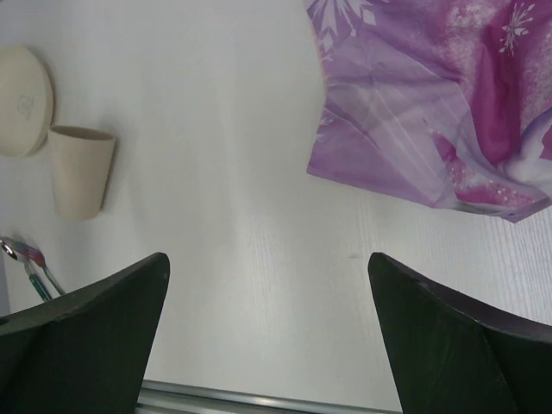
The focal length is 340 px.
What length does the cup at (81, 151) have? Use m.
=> 0.142 m
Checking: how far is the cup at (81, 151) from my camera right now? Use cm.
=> 46.9 cm
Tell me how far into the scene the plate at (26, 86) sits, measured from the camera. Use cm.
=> 61.0 cm
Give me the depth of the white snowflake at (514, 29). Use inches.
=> 11.2 in
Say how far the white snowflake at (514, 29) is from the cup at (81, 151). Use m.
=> 0.515 m
